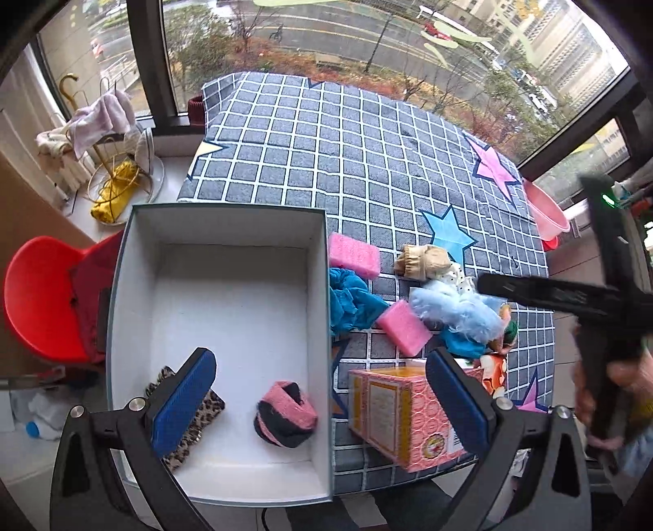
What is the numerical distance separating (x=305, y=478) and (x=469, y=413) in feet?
0.748

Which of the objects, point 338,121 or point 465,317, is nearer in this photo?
point 465,317

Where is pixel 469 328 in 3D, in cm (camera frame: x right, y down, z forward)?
(18.4, 6.1, 26.7)

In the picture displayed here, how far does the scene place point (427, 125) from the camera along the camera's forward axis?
46.0cm

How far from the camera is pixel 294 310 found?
0.978 ft

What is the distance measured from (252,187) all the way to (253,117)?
0.531 ft

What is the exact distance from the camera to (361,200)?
36.6 cm

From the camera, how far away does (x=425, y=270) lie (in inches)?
12.28

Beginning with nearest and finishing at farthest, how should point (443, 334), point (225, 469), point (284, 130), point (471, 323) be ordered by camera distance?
point (225, 469) → point (471, 323) → point (443, 334) → point (284, 130)

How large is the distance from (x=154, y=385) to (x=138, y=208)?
0.621 ft

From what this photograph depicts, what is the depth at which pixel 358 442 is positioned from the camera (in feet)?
0.879

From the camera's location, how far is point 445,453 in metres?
0.145

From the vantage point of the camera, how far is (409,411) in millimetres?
157

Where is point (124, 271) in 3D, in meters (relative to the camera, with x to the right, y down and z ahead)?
(-0.189, -0.007, 0.187)

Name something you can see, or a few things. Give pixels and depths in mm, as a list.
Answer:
- pink carton (402,417): 163 mm

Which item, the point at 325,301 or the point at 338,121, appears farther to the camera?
the point at 338,121

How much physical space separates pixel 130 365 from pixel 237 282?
0.530ft

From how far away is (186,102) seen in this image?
73.3cm
